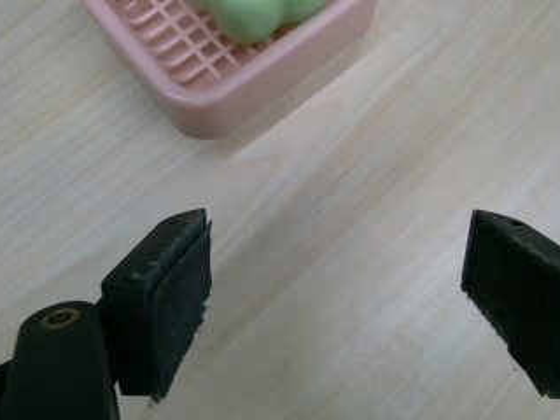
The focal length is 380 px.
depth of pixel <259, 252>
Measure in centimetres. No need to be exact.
~18 centimetres
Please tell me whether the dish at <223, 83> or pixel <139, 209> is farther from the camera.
Pixel <139, 209>
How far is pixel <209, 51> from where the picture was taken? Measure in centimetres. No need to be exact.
~18 centimetres
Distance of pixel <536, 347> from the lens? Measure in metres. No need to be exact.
~0.07 metres
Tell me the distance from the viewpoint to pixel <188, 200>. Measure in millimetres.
~179 millimetres
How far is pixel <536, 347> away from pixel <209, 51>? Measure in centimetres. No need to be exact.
~17 centimetres
